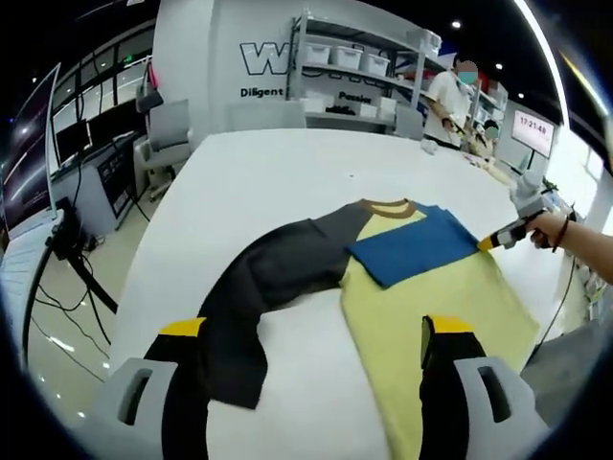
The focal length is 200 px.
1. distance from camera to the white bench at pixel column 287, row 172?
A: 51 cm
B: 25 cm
A: 51 cm
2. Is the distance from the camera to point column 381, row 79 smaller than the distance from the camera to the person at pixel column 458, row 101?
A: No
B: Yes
A: No
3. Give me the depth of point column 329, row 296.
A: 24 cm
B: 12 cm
A: 24 cm
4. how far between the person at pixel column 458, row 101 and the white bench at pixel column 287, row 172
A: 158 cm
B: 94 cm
A: 158 cm
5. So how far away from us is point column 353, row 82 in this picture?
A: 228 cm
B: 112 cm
A: 228 cm
